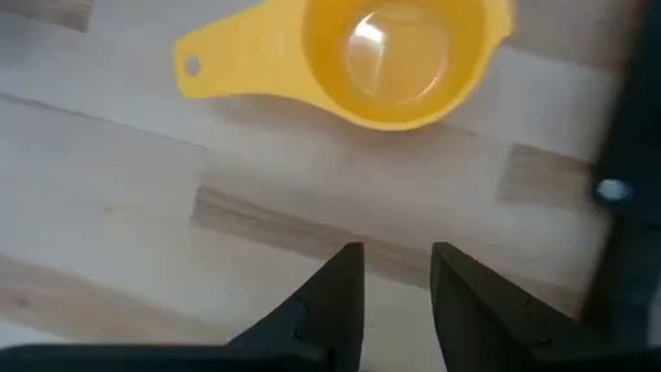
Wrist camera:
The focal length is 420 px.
| camera-to-surface at (73, 39) distance | 244 mm |
| camera depth of the surface at (503, 28) | 162 mm |
| the surface at (104, 234) depth estimate | 253 mm |
